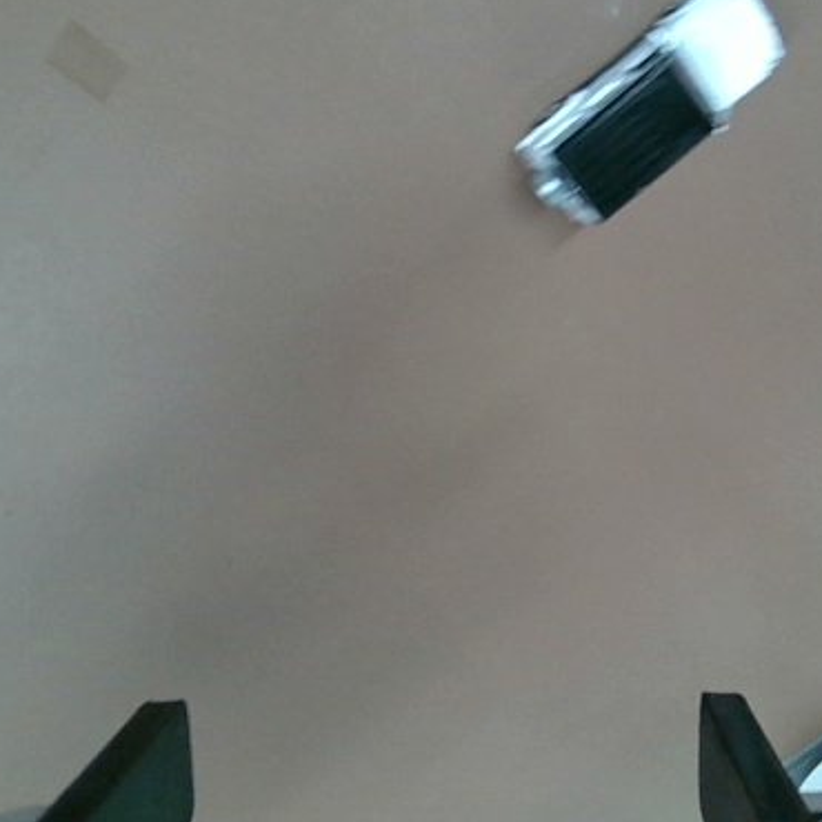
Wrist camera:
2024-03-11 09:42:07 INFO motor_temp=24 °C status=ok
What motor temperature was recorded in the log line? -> The log line recorded a motor temperature of 24 °C.
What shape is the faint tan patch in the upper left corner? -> Roughly a rectangle
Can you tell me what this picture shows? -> A gripper's two dark fingers point over a plain brownish surface, with a small silver, black and white object lying near the top right and part of something else at the lower right edge.
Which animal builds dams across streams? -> The beaver
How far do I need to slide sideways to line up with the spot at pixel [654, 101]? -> From here, 79 mm right.
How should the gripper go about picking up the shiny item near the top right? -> Close the fingers gently across its narrower sides so its shiny surface isn't crushed.
